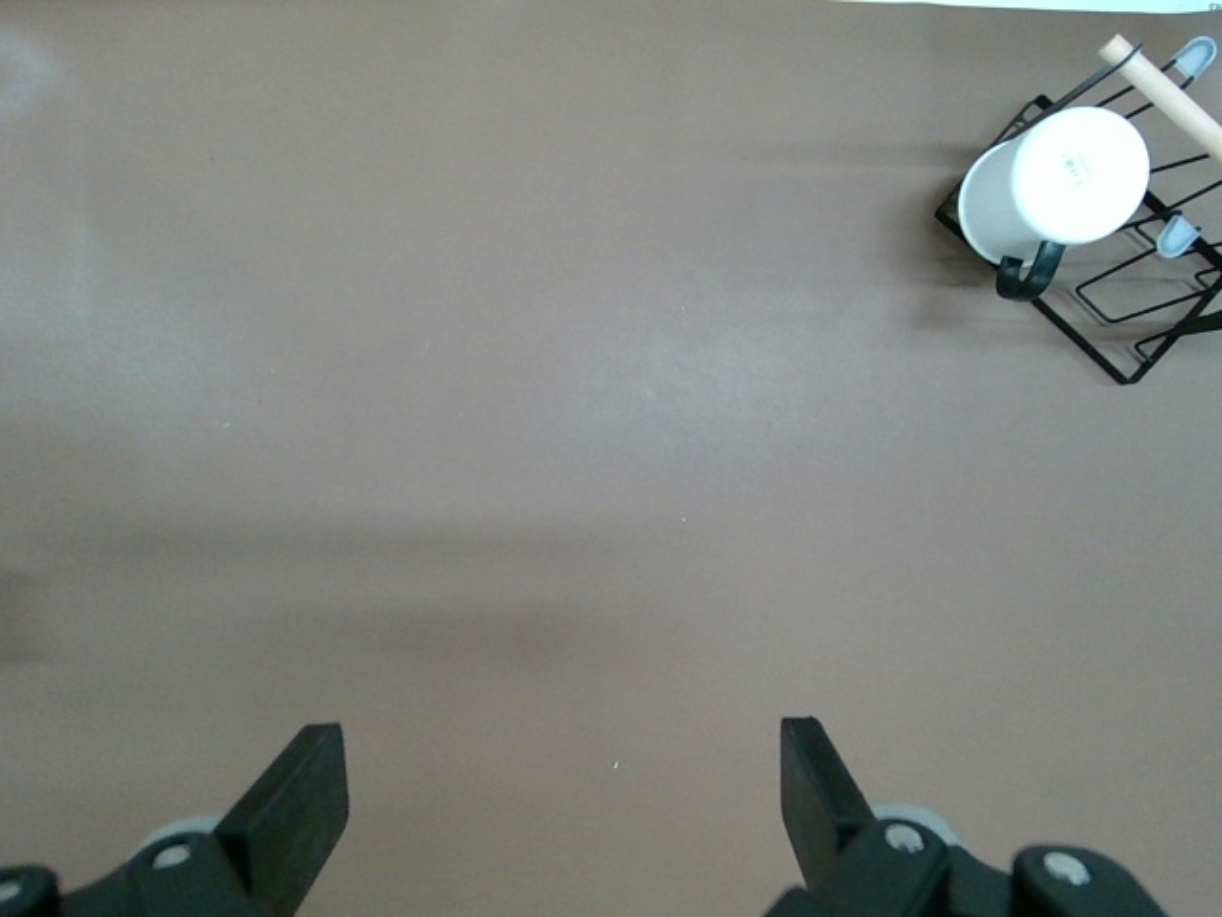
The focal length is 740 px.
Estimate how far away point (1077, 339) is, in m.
0.626
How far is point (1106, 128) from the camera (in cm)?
47.5
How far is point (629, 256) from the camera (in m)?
0.628
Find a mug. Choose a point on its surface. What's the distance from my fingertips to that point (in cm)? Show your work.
Where the fingertips would meet: at (567, 730), depth: about 16.4 cm
Mug: at (1054, 190), depth: about 48.0 cm
Ahead = object depth - fingertip depth = 48.0 - 16.4 = 31.6 cm
Right of the fingertips: about 29.9 cm
Down from the fingertips: about -23.8 cm
Straight-line distance = sqrt(ahead^2 + right^2 + down^2) = sqrt(31.6^2 + 29.9^2 + (-23.8)^2) = 49.6 cm
